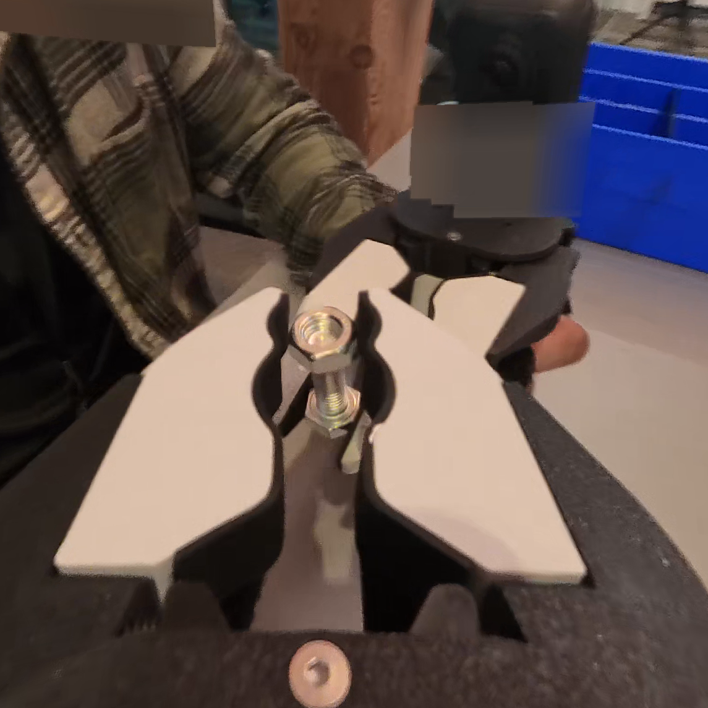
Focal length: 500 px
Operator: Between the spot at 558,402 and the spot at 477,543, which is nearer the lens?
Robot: the spot at 477,543
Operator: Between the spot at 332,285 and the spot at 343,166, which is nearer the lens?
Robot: the spot at 332,285
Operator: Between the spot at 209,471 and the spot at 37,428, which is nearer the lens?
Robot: the spot at 209,471
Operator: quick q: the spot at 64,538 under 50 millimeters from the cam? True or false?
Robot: false
